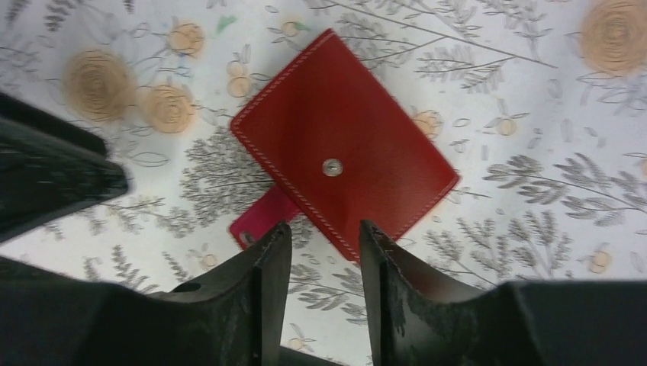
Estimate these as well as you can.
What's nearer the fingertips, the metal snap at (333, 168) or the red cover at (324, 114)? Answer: the metal snap
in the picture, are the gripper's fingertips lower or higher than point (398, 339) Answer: higher
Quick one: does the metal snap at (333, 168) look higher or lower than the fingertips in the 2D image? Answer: higher
